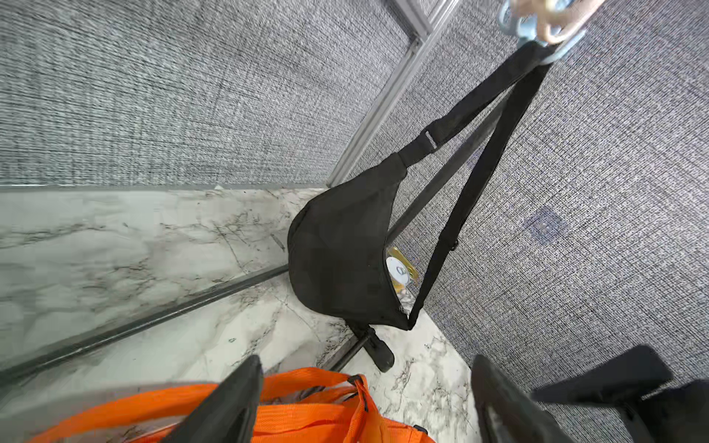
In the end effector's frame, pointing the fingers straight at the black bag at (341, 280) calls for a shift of 28 mm to the left and 117 mm down.
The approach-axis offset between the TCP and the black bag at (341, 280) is 195 mm.
